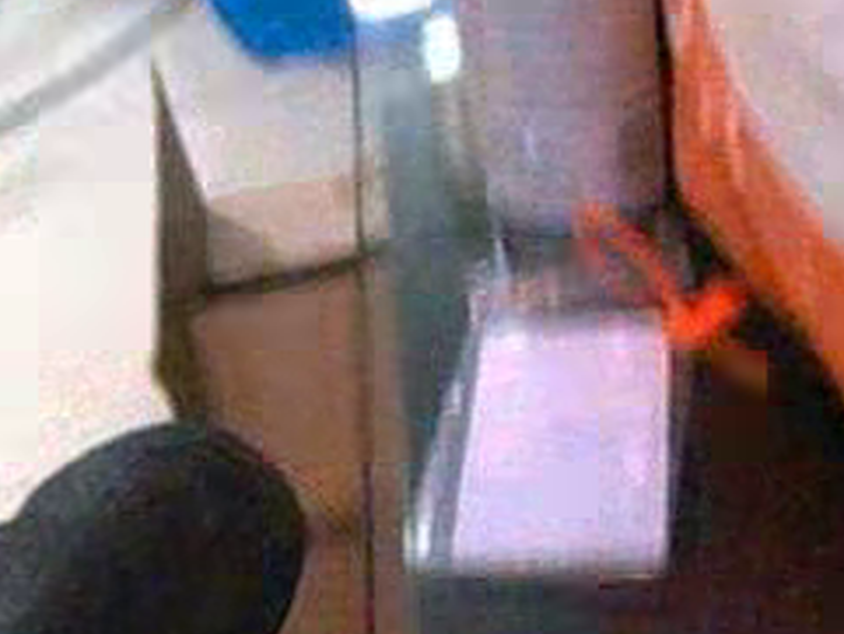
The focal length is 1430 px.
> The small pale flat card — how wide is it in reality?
54 mm
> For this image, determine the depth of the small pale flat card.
379 mm
